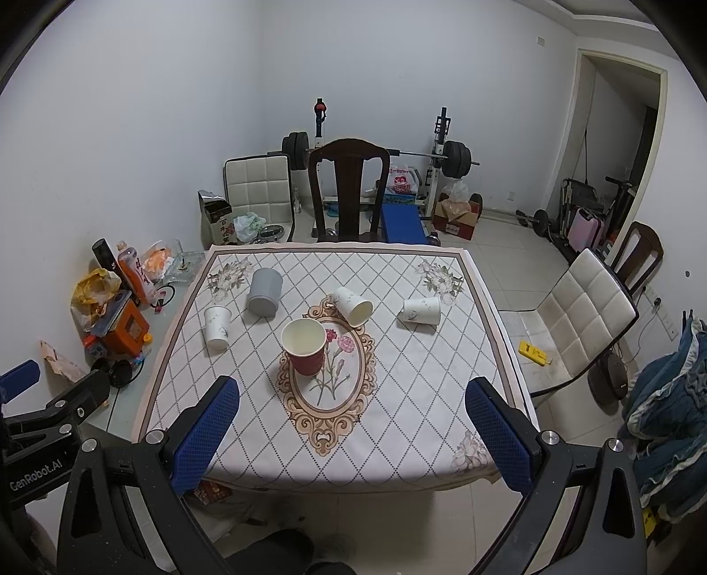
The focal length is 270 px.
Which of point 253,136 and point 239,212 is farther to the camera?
point 253,136

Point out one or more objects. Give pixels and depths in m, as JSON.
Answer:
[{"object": "grey mug", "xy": [264, 291], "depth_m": 0.642}, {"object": "patterned table", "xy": [420, 398], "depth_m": 0.538}, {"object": "red paper cup", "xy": [305, 347], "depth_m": 0.505}, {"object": "white padded chair", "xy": [583, 319], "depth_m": 0.821}, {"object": "white paper cup", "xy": [217, 326], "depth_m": 0.587}, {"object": "dark wooden chair", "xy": [348, 194], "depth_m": 1.390}]

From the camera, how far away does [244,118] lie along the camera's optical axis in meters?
1.50

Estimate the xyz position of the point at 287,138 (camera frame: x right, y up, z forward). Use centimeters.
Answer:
(-48.8, 125.1, 180.4)

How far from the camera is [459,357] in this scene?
0.61 metres

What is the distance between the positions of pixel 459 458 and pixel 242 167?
1674mm

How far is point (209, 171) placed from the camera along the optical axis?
3.972 feet

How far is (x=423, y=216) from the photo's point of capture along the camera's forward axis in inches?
93.79

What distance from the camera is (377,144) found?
7.054 feet

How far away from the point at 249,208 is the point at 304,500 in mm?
1577

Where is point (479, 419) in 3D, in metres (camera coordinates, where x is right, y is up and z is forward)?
(0.055, -0.051, 0.100)

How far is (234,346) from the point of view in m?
0.62

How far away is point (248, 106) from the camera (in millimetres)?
1515

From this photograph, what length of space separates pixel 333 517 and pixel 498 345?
0.91m

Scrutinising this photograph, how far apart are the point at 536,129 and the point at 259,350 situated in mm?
3065

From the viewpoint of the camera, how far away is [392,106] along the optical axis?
73.92 inches

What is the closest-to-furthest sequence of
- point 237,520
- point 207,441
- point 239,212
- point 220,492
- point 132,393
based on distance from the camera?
point 207,441, point 132,393, point 237,520, point 220,492, point 239,212

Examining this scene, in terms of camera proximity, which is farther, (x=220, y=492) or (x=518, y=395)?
(x=220, y=492)
